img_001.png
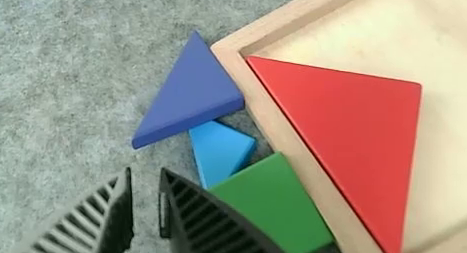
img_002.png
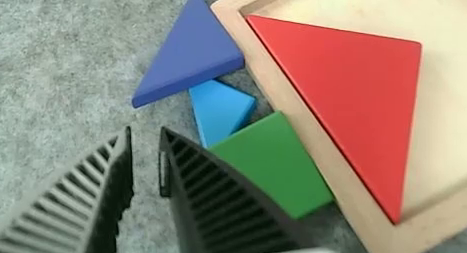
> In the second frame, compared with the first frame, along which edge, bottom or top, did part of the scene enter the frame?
Bottom.
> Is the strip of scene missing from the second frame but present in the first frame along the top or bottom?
Top.
